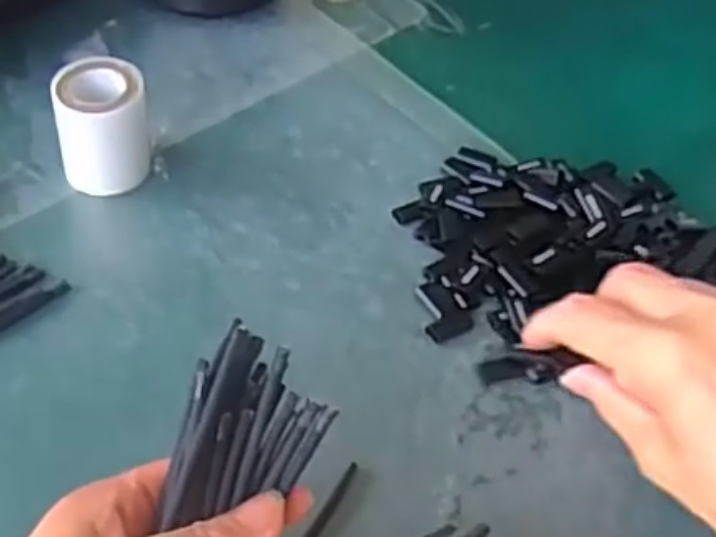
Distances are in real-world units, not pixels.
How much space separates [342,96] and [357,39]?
5.4 centimetres

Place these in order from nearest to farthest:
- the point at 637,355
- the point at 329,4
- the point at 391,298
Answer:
the point at 637,355
the point at 391,298
the point at 329,4

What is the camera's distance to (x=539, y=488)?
0.384 m

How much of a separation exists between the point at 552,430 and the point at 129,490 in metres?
0.183

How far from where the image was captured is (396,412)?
1.309 ft

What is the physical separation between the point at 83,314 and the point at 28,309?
1.01 inches

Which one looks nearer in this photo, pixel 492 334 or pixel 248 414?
pixel 248 414

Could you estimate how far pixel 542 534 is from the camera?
0.370 metres

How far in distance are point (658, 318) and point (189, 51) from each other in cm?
32.1

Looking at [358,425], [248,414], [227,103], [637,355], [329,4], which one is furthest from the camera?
[329,4]

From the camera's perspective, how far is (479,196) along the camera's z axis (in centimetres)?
47.6

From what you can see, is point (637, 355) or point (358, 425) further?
point (358, 425)

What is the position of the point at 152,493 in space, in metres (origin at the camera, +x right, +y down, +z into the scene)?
(-0.066, 0.073, 0.301)

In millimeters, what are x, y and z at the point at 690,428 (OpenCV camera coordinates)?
(106, 53, 334)

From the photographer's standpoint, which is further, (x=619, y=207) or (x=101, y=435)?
(x=619, y=207)

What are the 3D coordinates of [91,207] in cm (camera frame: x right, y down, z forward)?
(-13.3, -3.1, 46.9)

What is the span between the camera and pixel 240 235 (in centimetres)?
45.9

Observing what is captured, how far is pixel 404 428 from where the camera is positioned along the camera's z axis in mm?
394

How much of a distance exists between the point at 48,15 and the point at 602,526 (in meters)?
0.414

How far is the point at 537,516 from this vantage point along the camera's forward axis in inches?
14.79

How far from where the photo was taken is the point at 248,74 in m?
0.544

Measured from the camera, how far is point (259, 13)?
59.1 centimetres

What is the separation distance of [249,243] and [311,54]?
153mm
